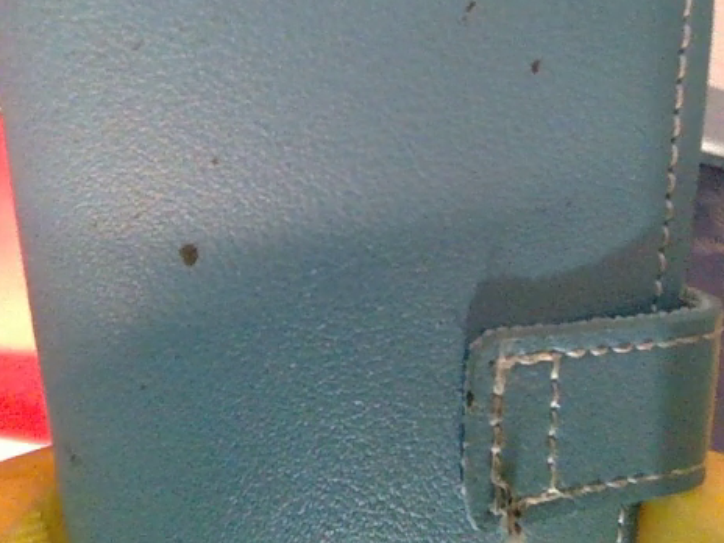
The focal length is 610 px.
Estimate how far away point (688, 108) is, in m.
0.063
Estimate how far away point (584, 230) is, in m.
0.062
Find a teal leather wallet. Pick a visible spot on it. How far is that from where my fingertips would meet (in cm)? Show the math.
Where the fingertips would meet: pixel (352, 462), depth ≈ 9.3 cm
Teal leather wallet: pixel (309, 200), depth ≈ 5.8 cm
Forward = object depth − fingertip depth = 5.8 − 9.3 = -3.5 cm
Right of the fingertips ≈ -0.5 cm
Down from the fingertips ≈ -3.8 cm
Straight-line distance = √(forward² + right² + down²) = √((-3.5)² + (-0.5)² + (-3.8)²) = 5.2 cm
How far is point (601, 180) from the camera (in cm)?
6.2
